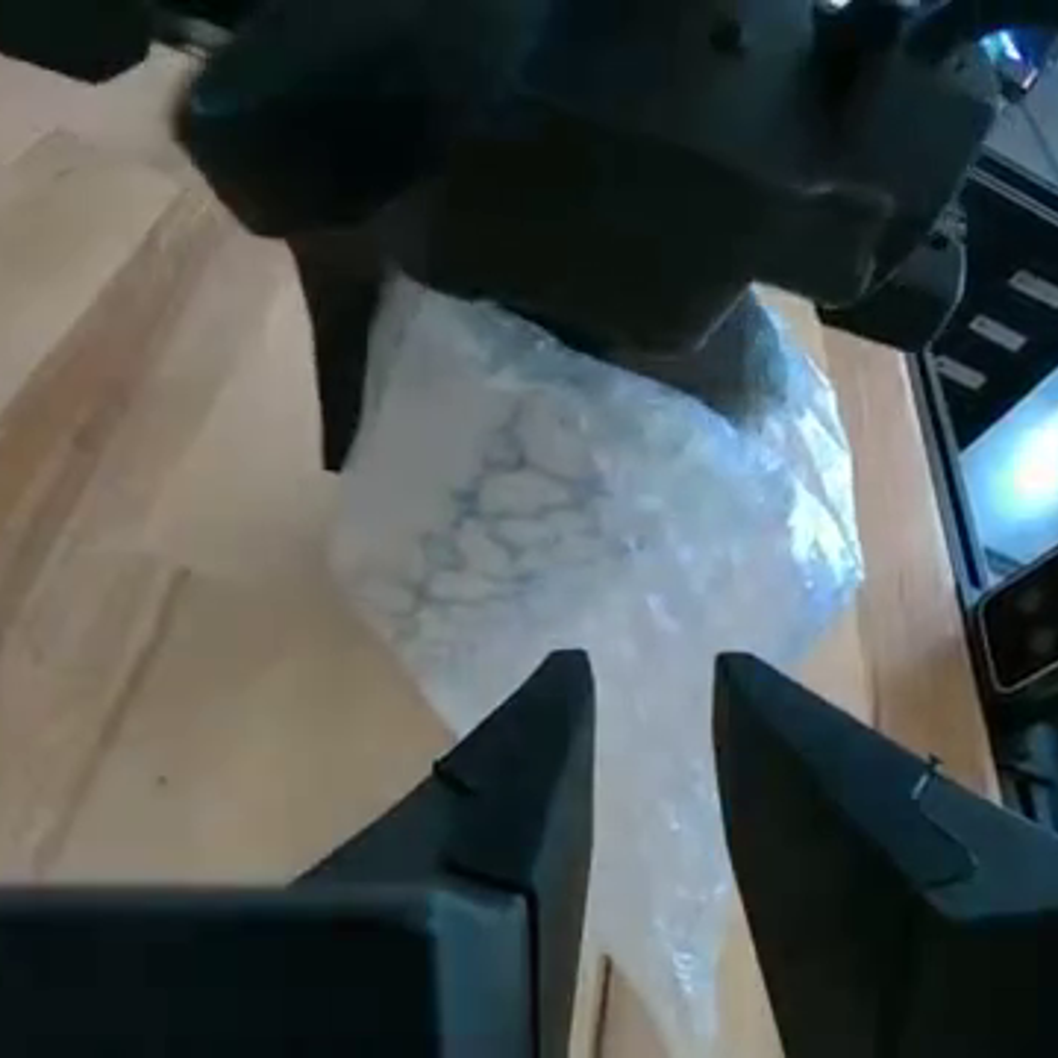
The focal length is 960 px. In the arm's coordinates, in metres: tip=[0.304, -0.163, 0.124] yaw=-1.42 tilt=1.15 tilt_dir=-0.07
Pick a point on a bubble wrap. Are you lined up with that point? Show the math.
Bubble wrap: at (530, 459)
Spot straight below the gripper: (360, 1008)
Gap right in the image ~ -0.008 m (as if seen from straight overhead; perspective puts the point's pixel right of the landing spot)
Gap up in the image ~ 0.062 m
Image right, in the arm's axes = (cos(yaw), sin(yaw)) = (cos(-1.42), sin(-1.42)) = (0.150, -0.989)
Image up, in the arm's axes = (-sin(yaw), cos(yaw)) = (0.989, 0.150)
Move = gap right * image right + gap up * image up = -0.008 * (0.150, -0.989) + 0.062 * (0.989, 0.150) = (0.060, 0.017) m
Goal = tip + move = (0.304, -0.163) + (0.060, 0.017) = (0.364, -0.146) m
Length of the move = sqrt(0.060**2 + 0.017**2) = 0.062 m
Lined up (within 0.02 m)? 0.062 >= 0.02, so no
